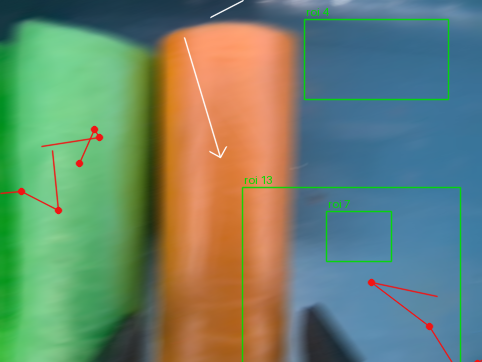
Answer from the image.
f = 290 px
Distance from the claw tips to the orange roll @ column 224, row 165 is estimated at 5 cm.
